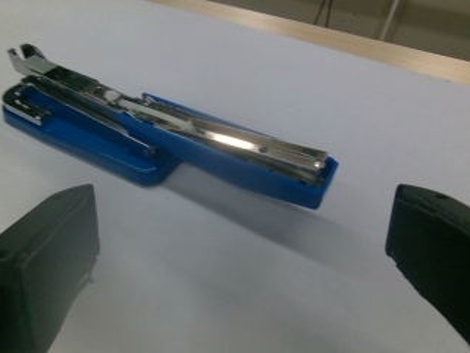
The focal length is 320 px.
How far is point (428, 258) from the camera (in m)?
0.079
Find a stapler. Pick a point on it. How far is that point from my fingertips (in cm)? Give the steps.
Where the fingertips would meet: at (237, 194), depth: about 11.2 cm
Stapler: at (172, 140), depth: about 16.1 cm
Forward = object depth - fingertip depth = 16.1 - 11.2 = 4.9 cm
Right of the fingertips: about -2.9 cm
Down from the fingertips: about -2.4 cm
Straight-line distance = sqrt(forward^2 + right^2 + down^2) = sqrt(4.9^2 + (-2.9)^2 + (-2.4)^2) = 6.2 cm
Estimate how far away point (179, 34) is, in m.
0.316
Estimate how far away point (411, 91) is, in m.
0.249
